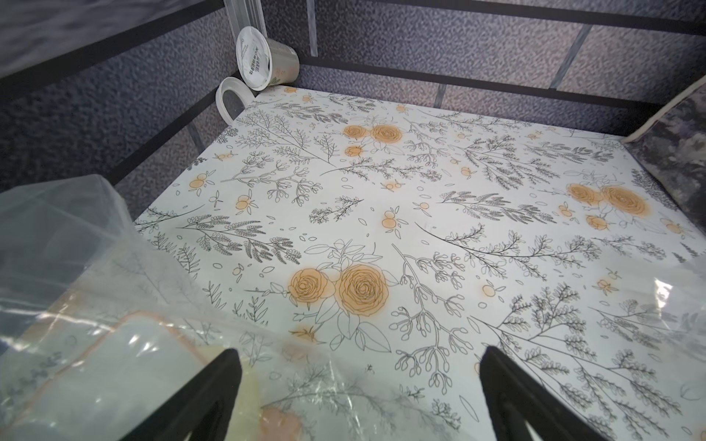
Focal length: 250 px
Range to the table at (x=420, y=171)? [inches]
Looks like 11 inches.
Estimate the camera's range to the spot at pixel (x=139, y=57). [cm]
24 centimeters or so.
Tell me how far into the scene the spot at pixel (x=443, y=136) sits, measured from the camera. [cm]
Approximately 32 centimeters.
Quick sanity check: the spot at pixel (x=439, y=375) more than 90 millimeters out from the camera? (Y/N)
Y
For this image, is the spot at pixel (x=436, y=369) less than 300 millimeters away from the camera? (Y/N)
Y
